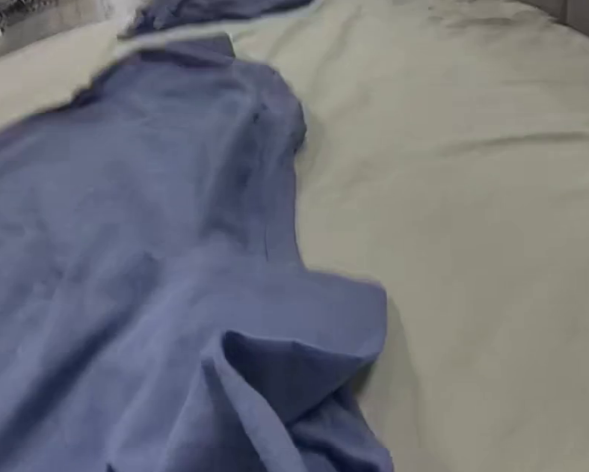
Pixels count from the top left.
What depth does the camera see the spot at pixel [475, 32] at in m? ~0.556 m
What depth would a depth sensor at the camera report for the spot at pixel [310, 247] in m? ~0.240 m
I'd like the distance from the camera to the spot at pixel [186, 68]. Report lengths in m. ~0.440 m
